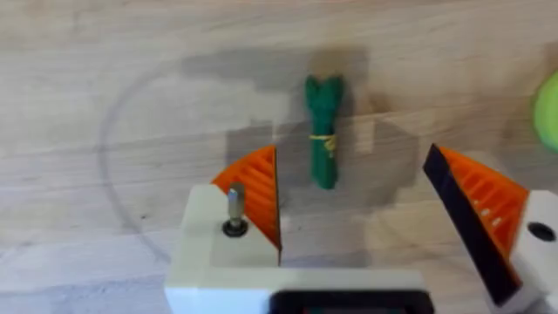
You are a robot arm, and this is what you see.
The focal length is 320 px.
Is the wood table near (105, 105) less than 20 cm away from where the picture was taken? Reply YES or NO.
NO
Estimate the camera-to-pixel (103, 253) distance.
30.6 cm
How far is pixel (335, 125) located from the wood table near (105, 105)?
21.0 cm
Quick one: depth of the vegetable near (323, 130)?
27.9 cm
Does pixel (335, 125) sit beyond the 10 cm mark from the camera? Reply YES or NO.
YES
